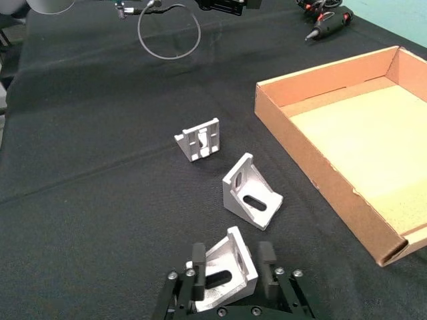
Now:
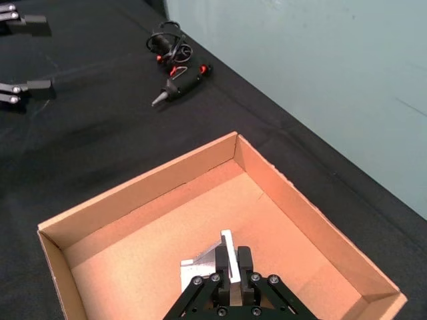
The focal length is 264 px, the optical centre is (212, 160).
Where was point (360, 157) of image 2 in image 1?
out of view
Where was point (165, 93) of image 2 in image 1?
[316, 31]
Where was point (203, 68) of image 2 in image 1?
[346, 16]
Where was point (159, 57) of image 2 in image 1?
[308, 6]
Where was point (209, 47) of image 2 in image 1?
hidden
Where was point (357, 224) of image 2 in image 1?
out of view
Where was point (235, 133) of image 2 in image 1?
[396, 47]
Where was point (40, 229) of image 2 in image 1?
[259, 85]
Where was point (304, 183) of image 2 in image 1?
out of view
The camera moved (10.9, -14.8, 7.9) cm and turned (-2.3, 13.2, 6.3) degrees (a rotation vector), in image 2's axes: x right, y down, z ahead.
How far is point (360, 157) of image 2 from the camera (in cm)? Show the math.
In image 1: out of view, so can't triangulate
Depth ≈ 62.5 cm
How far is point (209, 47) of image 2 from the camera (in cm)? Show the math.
In image 1: hidden, so can't triangulate
Depth ≈ 95.4 cm
